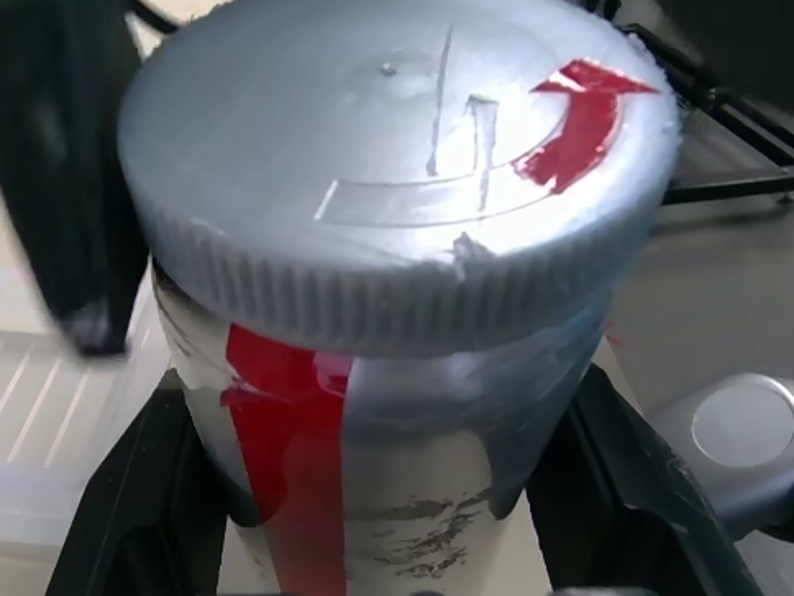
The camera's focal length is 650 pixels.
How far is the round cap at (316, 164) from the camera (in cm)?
6.4
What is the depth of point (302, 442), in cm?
7.5
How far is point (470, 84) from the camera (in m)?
0.067
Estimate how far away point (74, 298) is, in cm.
6.9
